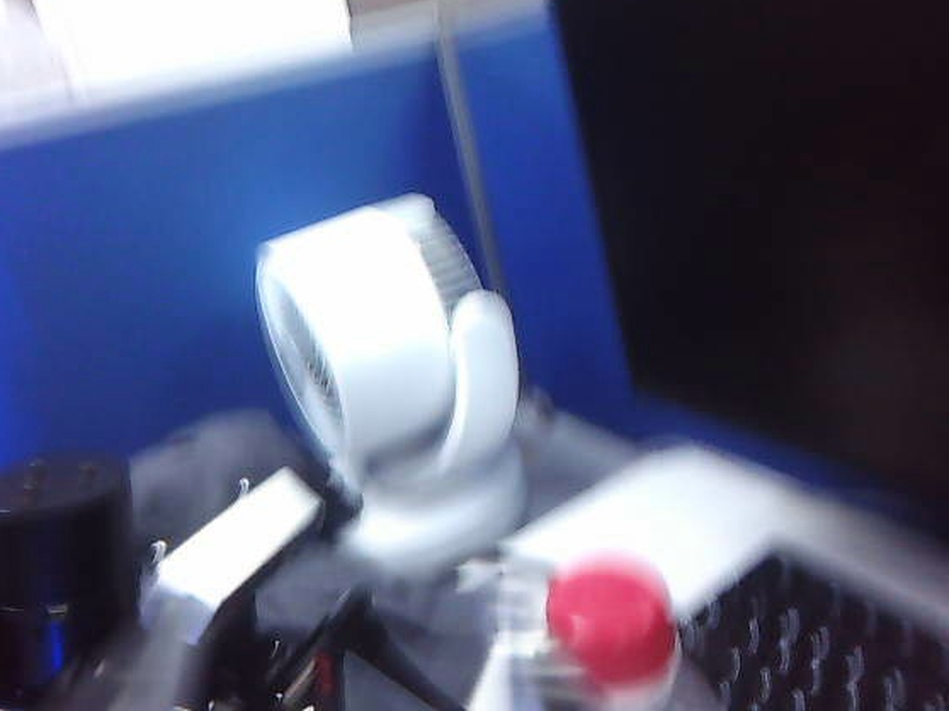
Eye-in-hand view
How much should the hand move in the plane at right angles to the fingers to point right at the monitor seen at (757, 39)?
13.8 centimeters right and 1.0 centimeters up, then it's aligned.
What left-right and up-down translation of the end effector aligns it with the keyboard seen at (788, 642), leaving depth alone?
19.7 centimeters right and 27.6 centimeters down.
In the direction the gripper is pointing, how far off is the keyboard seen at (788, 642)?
19.0 centimeters along the approach axis.
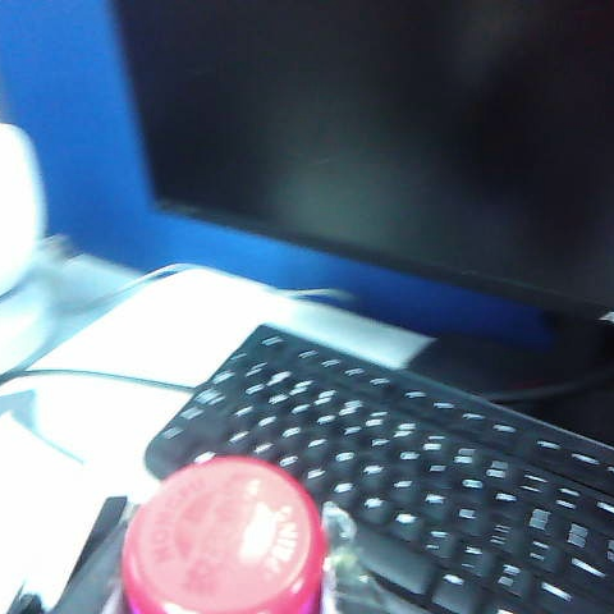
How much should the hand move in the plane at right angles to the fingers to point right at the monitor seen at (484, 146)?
9.6 centimeters right and 0.4 centimeters up, then it's aligned.
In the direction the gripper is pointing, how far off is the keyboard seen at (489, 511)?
15.4 centimeters along the approach axis.
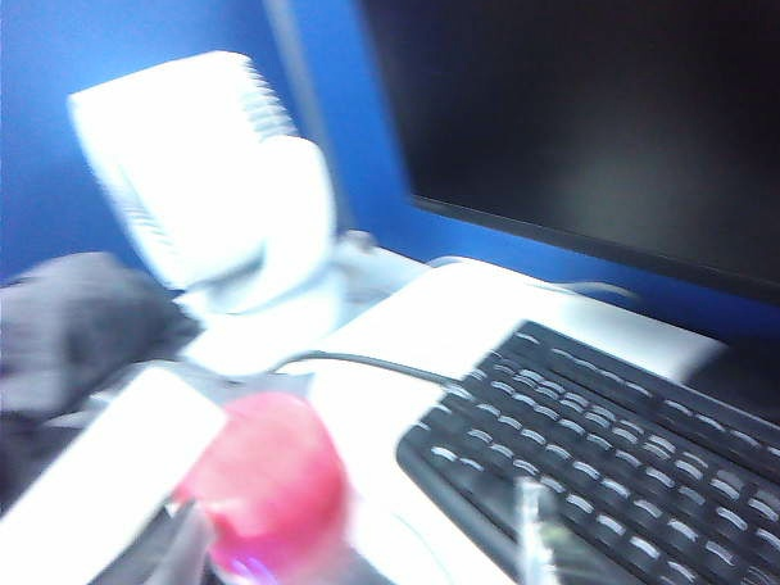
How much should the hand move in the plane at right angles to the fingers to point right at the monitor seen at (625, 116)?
9.8 centimeters right and 0.5 centimeters up, then it's aligned.
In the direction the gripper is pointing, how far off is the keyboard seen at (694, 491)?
14.1 centimeters along the approach axis.
